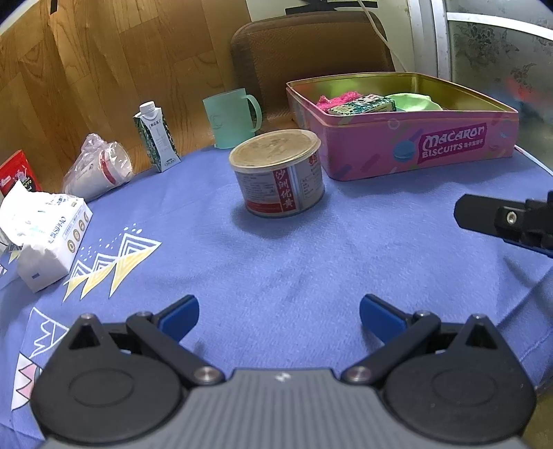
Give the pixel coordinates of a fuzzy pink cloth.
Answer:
[337,100]

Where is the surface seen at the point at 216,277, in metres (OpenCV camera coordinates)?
(-0.051, 0.031, 0.192)

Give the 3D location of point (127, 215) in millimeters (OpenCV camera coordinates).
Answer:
(-214, -31, 309)

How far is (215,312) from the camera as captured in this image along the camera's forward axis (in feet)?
0.549

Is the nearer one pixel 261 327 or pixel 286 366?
pixel 286 366

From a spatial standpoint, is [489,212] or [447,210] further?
[447,210]

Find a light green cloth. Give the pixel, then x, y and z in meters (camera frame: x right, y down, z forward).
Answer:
(415,102), at (0.195, -0.199, 0.305)

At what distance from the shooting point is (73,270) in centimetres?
23.8

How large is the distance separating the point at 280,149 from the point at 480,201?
0.168m

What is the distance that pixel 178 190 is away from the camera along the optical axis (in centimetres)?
32.4

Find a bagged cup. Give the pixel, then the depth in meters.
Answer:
(100, 166), 0.380 meters

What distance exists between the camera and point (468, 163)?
0.248 meters

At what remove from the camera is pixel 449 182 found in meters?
0.225

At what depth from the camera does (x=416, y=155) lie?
240 millimetres

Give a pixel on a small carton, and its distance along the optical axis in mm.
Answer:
[157, 138], 392 mm

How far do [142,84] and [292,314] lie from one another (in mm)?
525

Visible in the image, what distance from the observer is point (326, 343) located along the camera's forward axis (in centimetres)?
13.8

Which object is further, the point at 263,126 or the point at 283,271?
the point at 263,126

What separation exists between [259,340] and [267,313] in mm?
19

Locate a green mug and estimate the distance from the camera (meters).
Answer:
(232, 117), 0.403 meters

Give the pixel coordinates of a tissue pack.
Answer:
(45, 225)

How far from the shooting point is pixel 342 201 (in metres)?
0.232
